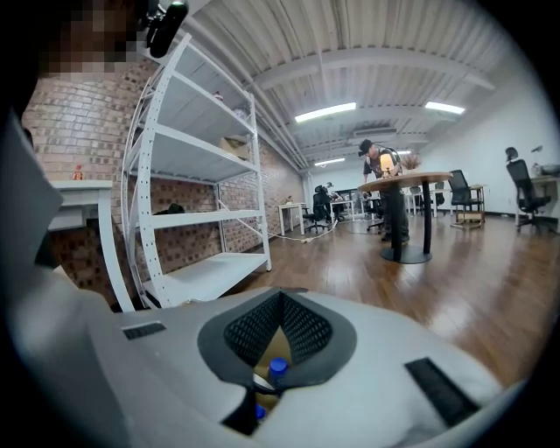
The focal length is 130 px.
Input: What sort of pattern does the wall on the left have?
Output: It has a brick pattern in mixed reddish-brown and paler tones.
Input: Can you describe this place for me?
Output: It looks like a bright, open office or workshop with a shiny brown wood-look floor, a brick wall on the left and a white ceiling with long lights. A white shelving unit stands on the left, and a person in a dark cap leans over a round wooden table on the right. Desks and black office chairs are spread around the back and right side, and part of the grey and black gripper fills the foreground.
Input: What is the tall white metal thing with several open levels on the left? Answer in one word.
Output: Shelf
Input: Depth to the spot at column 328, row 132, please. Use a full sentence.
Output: The distance between the lens and the spot at column 328, row 132 is 10.9 ft.
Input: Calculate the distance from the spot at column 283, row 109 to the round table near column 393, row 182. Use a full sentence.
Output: The direct distance between the spot at column 283, row 109 and the round table near column 393, row 182 works out to 9.4 ft.
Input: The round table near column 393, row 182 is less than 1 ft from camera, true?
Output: No
